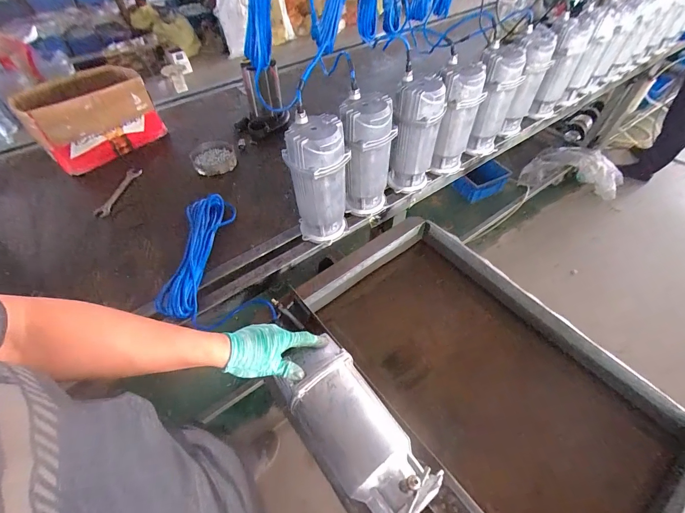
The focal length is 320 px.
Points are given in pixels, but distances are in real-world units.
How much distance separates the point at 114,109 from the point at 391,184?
3.231 feet

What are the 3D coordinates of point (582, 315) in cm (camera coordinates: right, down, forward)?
(128.5, 31.5, 173.7)

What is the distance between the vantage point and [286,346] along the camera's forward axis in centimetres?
53.4

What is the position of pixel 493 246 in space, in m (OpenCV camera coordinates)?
(0.903, -0.058, 1.940)

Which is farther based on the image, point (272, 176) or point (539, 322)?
point (272, 176)

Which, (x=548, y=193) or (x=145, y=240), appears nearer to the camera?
(x=145, y=240)

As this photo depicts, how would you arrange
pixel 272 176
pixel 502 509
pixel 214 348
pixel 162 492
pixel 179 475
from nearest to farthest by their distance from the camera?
pixel 162 492 < pixel 179 475 < pixel 214 348 < pixel 502 509 < pixel 272 176

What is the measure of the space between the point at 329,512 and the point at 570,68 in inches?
72.44

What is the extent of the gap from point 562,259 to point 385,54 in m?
1.519

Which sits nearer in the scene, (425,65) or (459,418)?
(459,418)

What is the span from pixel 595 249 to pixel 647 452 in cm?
164.3

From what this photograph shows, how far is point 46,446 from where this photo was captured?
8.44 inches

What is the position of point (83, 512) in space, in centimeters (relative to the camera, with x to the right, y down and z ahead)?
(-17.6, 17.5, 22.1)

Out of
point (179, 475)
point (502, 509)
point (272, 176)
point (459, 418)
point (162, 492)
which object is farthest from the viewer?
point (272, 176)

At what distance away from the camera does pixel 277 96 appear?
1141mm

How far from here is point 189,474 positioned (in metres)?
0.341

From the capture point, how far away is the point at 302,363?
55.3cm

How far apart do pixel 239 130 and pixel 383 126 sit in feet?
2.451

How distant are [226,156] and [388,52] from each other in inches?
41.21

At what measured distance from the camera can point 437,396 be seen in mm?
924

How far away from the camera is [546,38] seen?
3.194 ft

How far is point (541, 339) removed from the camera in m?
0.831

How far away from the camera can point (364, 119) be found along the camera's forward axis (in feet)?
2.364
